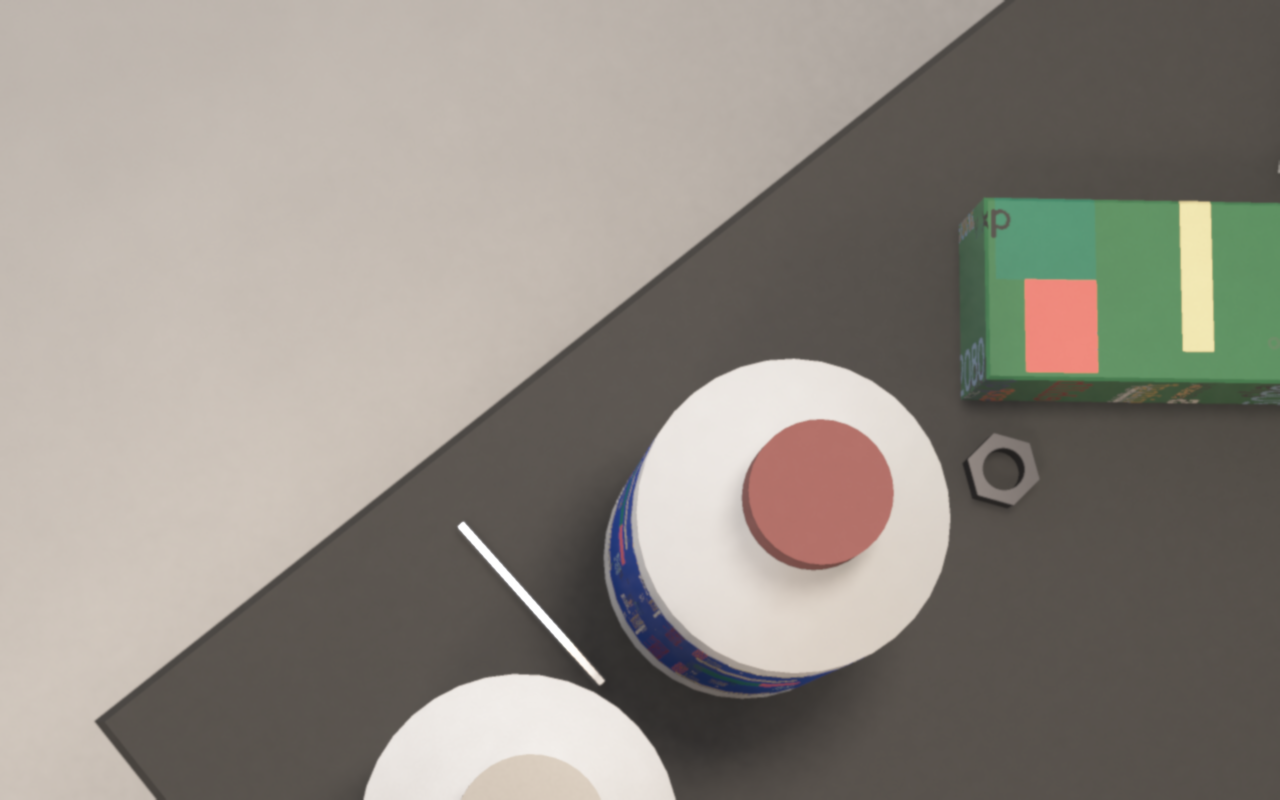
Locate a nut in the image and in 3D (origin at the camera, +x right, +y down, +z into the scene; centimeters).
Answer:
[1019,458], at (9.4, 1.5, 81.1)

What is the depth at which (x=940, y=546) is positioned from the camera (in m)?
0.708

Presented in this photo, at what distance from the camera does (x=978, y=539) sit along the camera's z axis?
813 mm

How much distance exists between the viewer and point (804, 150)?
1.756 meters

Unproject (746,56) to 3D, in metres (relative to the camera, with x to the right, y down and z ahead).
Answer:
(0.058, -0.186, 1.761)

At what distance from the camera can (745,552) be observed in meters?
0.684

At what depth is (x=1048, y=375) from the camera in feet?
2.572

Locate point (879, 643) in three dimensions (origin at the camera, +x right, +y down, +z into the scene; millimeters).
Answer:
(52, 53, 706)

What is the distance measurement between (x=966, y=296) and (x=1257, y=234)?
7.3 centimetres

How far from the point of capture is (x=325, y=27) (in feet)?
5.722

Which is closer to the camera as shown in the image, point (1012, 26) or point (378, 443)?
point (1012, 26)

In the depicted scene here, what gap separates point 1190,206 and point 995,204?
0.158 ft

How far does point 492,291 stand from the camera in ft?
5.678

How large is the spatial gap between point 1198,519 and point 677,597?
17.7cm

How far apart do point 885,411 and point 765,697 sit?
0.397ft

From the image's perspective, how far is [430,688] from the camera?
0.797m

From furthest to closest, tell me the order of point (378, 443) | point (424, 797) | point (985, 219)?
1. point (378, 443)
2. point (985, 219)
3. point (424, 797)
